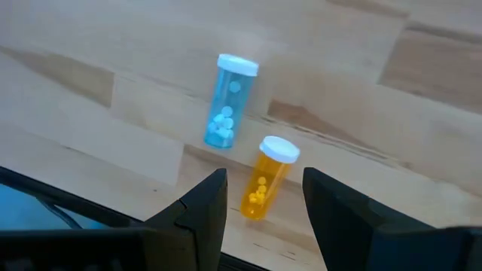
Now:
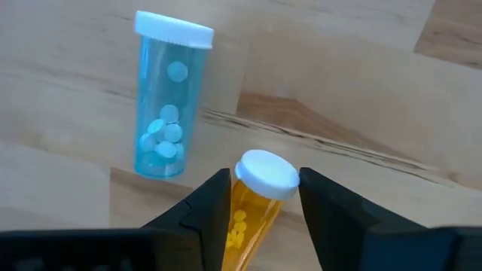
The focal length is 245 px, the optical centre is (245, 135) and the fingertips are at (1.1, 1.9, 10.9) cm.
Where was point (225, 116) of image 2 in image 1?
[260, 115]
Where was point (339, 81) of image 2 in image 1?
[331, 98]
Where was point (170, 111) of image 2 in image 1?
[227, 109]
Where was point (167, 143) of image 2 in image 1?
[224, 129]
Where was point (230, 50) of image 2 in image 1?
[267, 77]
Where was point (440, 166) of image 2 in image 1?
[398, 158]
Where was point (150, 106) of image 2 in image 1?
[217, 106]
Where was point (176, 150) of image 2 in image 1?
[229, 133]
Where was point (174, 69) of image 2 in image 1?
[233, 85]
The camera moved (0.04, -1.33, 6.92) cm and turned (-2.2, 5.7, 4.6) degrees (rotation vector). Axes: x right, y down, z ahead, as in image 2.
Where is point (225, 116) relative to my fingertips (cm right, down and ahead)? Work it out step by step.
In image 1: (260, 115)
Lens distortion: small
Corrected for the turn = (260, 115) rotated by (2.2, -5.7, -4.6) degrees = (234, 105)
Disparity in y = 105 - 116 = -11 px
Pixels from centre = 105 - 135 = -30 px
Depth = (focal length * move down - pixels from centre * move ahead) / disparity = (245 * (-1.33) - (-30) * 6.92) / (-11) = (-325.85 - (-207.6)) / (-11) = -118.25 / (-11) = 10.8 cm
Right of the camera = (x - centre x) * depth / focal length = (225 - 245) * 10.8 / 245 = -0.9 cm
Down from the camera = (y - centre y) * depth / focal length = (116 - 135) * 10.8 / 245 = -0.8 cm
Offset = (right, down, depth) - fingertips = (-0.9, -0.8, 10.8) - (1.1, 1.9, 10.9) = (-2.0, -2.7, -0.1) cm
Between the fingers? no
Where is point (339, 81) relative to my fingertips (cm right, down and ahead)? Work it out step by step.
In image 1: (331, 98)
Lens distortion: small
Corrected for the turn = (331, 98) rotated by (2.2, -5.7, -4.6) degrees = (301, 84)
Disparity in x = 301 - 339 = -38 px
Pixels from centre = 301 - 245 = 56 px
Depth = (focal length * move right - pixels from centre * move ahead) / disparity = (245 * 0.04 - 56 * 6.92) / (-38) = (9.8 - 387.52) / (-38) = -377.72 / (-38) = 9.9 cm
Right of the camera = (x - centre x) * depth / focal length = (339 - 245) * 9.9 / 245 = 3.8 cm
Down from the camera = (y - centre y) * depth / focal length = (81 - 135) * 9.9 / 245 = -2.2 cm
Offset = (right, down, depth) - fingertips = (3.8, -2.2, 9.9) - (1.1, 1.9, 10.9) = (2.7, -4.1, -1.0) cm
Between the fingers? no
